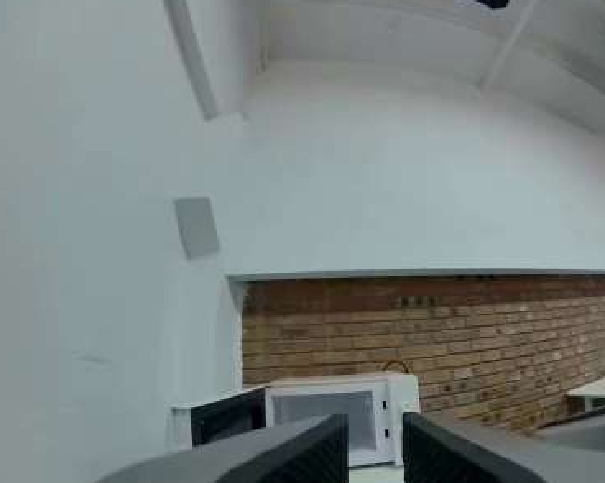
Q1. The spot at column 395, row 124 or the spot at column 355, row 184, farther from camera?
A1. the spot at column 395, row 124

Q2. The spot at column 449, row 188 or the spot at column 158, row 265, farther from camera?
A2. the spot at column 449, row 188

Q3. The spot at column 319, row 101 or the spot at column 364, row 450, farther from camera?
A3. the spot at column 319, row 101

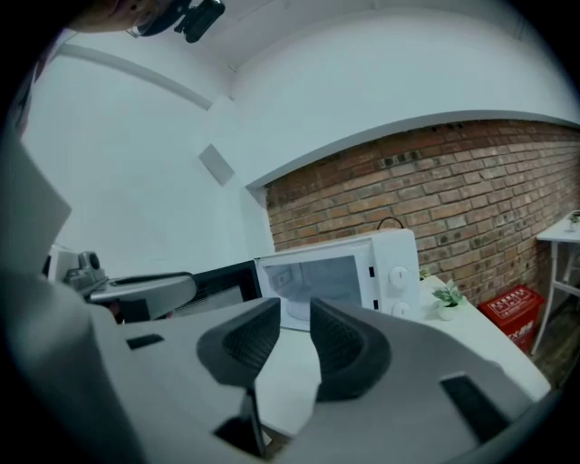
Q4. The spot at column 226, row 262 or the microwave at column 390, row 264, farther from camera?
A4. the spot at column 226, row 262

Q5. The spot at column 372, row 251 or the spot at column 194, row 148, farther from camera?
A5. the spot at column 194, row 148

Q6. The spot at column 297, row 152 or the spot at column 405, row 250, farther from camera?
A6. the spot at column 297, row 152

